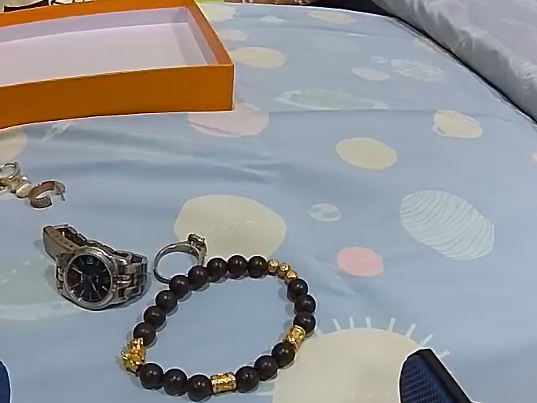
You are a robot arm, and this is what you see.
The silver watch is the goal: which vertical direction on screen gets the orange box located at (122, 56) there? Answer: Down
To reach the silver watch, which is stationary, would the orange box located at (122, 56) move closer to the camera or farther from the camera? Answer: Closer
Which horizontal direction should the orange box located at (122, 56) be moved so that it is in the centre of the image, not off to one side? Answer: Right
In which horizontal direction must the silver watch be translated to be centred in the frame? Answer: Right
